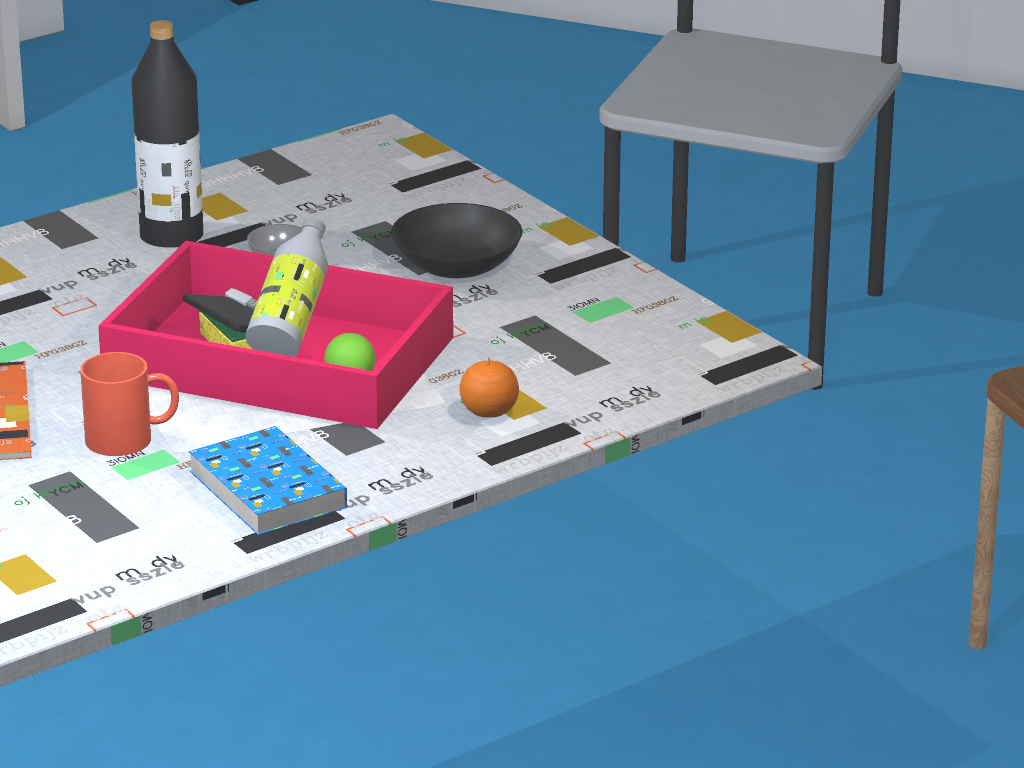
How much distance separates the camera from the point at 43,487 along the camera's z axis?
413.3 cm

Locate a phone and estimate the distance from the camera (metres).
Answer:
[222,310], 4.379 metres

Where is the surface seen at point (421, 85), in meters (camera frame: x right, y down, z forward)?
(-0.187, -0.617, 7.100)

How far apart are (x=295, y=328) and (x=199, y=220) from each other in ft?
1.611

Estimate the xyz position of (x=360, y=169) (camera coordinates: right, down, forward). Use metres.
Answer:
(-0.217, -0.308, 4.928)

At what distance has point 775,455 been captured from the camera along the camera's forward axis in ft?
18.871

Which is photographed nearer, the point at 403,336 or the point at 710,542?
the point at 403,336

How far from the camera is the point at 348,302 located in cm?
449.6

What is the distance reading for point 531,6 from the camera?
292.17 inches

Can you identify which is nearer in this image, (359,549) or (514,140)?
(359,549)

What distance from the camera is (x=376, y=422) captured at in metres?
4.257

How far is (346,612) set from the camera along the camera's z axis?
5319 mm

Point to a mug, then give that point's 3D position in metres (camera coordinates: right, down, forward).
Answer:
(120, 403), at (-0.475, 0.024, 4.167)

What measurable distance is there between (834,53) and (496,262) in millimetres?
1662

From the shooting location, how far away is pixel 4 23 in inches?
266.88

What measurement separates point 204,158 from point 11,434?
2.605 m

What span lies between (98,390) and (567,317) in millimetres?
688

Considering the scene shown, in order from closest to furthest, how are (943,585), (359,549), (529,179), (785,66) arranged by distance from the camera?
(359,549) → (943,585) → (785,66) → (529,179)

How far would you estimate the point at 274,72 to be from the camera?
23.480ft
